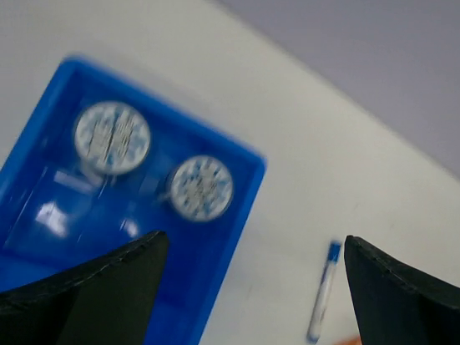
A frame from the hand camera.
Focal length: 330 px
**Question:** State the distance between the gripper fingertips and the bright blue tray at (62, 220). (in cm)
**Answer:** Roughly 26.6 centimetres.

